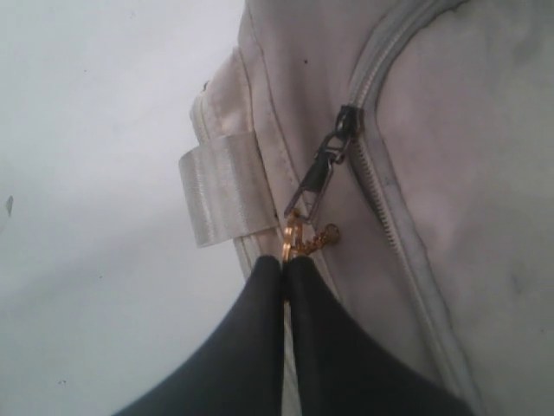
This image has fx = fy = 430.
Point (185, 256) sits 30.7 centimeters from the camera.
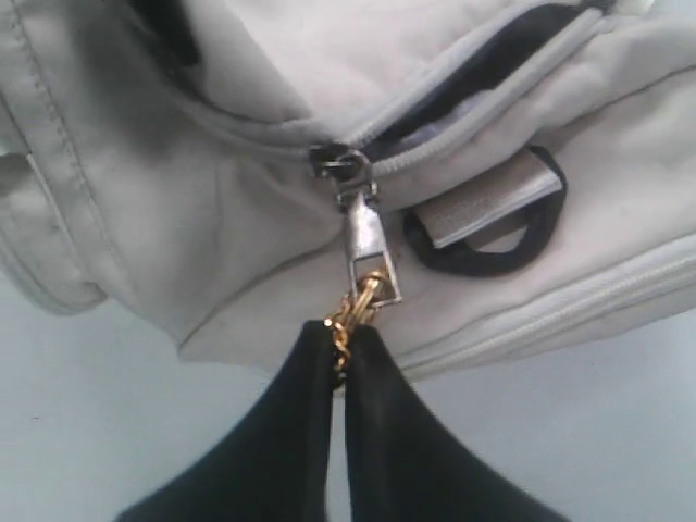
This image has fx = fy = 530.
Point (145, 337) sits 29.8 centimeters from the camera.
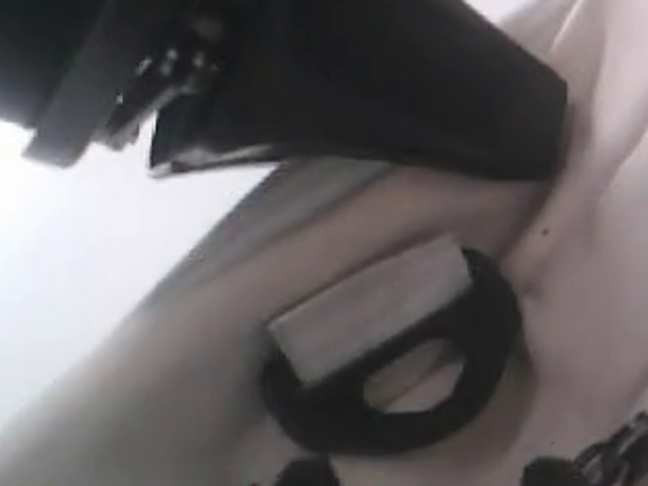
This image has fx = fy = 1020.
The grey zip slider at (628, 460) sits 16.3 centimeters from the camera.
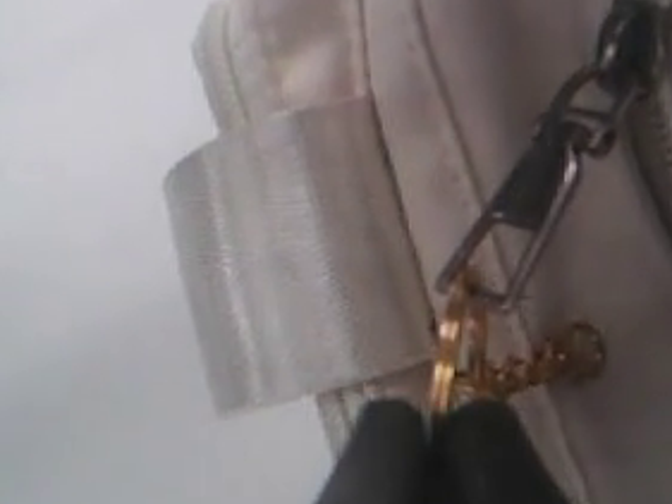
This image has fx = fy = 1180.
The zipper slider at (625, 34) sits 16.8 centimeters from the camera.
